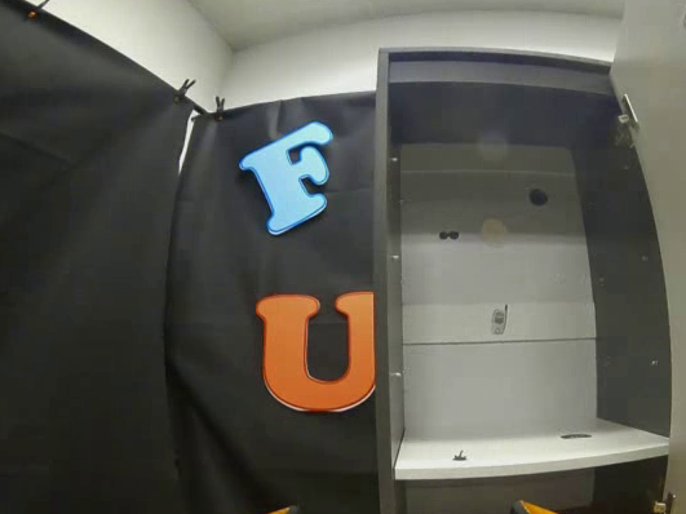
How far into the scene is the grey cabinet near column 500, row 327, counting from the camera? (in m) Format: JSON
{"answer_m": 0.638}
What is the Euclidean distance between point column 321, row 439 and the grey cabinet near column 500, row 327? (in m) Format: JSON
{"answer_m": 0.468}
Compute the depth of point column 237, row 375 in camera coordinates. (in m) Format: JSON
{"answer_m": 0.893}
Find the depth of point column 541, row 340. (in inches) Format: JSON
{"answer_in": 24.3}
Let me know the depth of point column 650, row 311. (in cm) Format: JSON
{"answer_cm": 41.9}
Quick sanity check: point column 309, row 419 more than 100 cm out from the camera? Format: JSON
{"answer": false}
